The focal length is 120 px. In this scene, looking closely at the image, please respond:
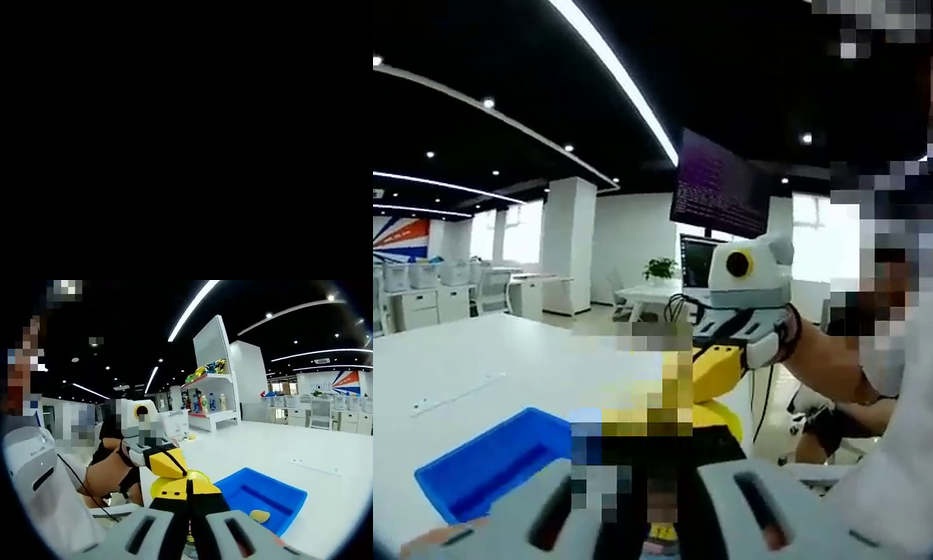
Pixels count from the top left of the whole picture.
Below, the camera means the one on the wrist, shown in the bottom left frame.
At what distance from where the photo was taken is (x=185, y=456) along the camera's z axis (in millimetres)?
681

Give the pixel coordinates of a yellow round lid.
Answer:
(156,487)

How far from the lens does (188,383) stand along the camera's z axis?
4.768ft

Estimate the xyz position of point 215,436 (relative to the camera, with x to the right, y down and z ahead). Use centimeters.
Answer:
(17.8, 13.1, 97.2)

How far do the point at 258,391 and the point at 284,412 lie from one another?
93.2cm

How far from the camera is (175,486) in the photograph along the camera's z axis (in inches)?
3.48

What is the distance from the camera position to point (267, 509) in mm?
215

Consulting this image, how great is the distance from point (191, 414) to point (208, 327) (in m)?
1.184

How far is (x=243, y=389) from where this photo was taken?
8.490 ft

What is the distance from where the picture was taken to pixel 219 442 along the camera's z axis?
2.695ft

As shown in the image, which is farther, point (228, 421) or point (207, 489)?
point (228, 421)

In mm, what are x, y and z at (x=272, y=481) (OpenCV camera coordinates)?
(212, 164, 245)

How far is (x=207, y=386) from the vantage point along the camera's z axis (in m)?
1.501

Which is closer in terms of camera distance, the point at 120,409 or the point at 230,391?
the point at 120,409

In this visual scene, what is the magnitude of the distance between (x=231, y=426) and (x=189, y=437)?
1.525 feet

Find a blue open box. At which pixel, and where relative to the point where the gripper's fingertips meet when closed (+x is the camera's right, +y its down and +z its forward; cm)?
(265, 495), offset (19.8, 16.1, 13.0)

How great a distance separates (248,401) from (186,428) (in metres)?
1.991

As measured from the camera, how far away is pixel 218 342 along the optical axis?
3.919 ft

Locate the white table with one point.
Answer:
(326,467)
